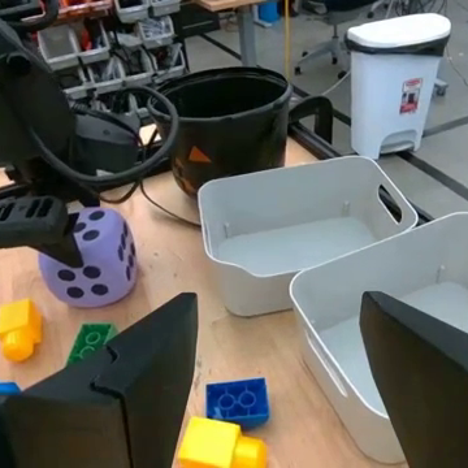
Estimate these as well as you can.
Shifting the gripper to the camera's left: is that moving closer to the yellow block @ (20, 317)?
yes

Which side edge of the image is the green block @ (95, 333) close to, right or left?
left

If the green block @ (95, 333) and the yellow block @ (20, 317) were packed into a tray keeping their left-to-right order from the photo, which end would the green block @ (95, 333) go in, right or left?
right

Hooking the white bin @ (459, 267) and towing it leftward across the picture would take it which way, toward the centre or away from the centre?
toward the centre

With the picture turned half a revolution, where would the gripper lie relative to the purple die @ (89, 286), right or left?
left

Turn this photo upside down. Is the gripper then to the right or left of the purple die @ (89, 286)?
left

